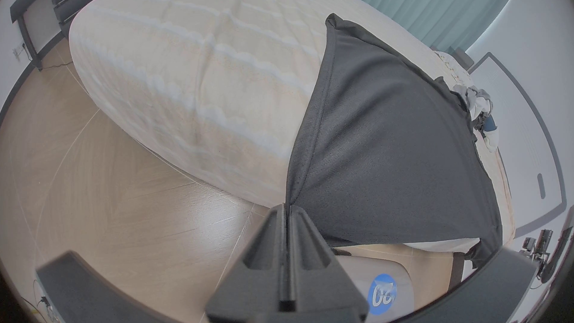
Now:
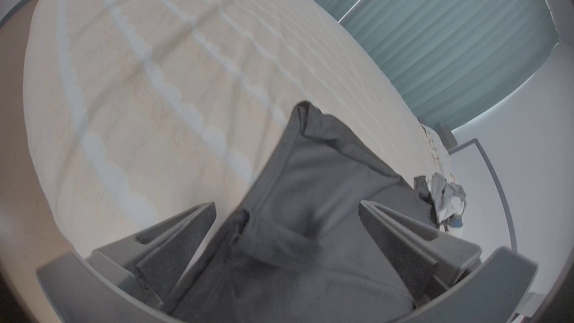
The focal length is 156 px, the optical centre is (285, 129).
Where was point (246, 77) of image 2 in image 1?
[287, 17]
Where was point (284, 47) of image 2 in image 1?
[296, 2]
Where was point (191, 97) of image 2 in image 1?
[266, 26]
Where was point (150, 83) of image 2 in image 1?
[239, 22]
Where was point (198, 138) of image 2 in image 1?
[281, 39]
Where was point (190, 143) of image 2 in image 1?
[279, 41]
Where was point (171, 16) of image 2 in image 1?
out of view
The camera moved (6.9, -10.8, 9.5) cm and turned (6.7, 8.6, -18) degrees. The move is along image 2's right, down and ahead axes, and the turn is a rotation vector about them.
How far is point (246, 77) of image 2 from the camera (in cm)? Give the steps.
In image 1: (287, 17)
Lens distortion: too large to triangulate
Depth by eye ≈ 17.4 cm
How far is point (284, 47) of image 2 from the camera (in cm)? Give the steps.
In image 1: (296, 2)
Lens distortion: too large to triangulate
Depth by eye ≈ 26.5 cm
